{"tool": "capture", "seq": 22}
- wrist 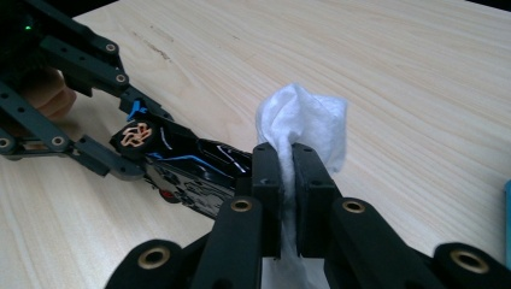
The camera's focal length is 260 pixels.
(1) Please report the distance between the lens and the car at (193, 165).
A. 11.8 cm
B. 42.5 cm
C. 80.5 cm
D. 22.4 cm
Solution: A
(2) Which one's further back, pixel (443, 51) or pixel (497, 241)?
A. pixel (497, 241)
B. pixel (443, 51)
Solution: B
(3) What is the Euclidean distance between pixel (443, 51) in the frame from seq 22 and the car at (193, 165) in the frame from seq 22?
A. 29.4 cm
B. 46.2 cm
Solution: A
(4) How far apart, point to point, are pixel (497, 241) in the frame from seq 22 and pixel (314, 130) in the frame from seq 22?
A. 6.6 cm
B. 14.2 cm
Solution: B
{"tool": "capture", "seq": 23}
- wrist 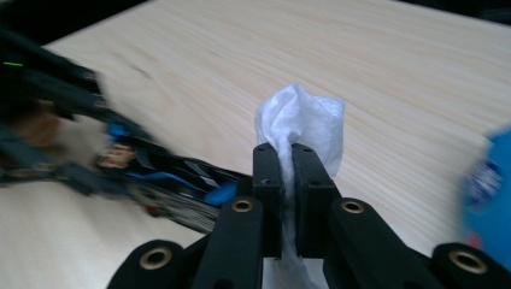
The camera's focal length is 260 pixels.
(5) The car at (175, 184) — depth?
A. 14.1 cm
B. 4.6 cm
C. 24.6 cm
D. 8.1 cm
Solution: A
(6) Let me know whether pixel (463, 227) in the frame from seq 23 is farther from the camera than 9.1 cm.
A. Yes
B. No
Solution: A
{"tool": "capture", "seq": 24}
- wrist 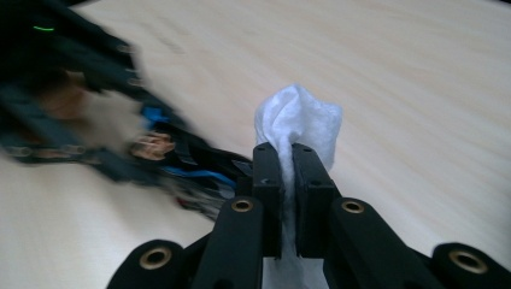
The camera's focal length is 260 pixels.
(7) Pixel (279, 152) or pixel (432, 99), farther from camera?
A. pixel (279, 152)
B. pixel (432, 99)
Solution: B
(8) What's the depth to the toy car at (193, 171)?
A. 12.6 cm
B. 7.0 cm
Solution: A
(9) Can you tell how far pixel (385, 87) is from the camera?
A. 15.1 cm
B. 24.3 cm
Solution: B
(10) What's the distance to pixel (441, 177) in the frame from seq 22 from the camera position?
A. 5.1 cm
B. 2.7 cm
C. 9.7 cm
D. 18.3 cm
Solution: D
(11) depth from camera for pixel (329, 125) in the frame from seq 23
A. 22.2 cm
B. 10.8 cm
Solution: B
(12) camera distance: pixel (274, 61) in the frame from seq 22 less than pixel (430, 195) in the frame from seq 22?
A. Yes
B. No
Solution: B
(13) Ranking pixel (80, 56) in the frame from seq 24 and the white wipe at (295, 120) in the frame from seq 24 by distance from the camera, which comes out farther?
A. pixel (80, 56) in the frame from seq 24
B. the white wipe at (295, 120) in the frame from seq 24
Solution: A
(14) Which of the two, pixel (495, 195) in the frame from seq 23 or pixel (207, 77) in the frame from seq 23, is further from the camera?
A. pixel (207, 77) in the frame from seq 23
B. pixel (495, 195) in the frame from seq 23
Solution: A
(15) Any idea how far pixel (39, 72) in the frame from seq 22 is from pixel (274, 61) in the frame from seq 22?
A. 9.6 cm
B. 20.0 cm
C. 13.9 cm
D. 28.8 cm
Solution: B
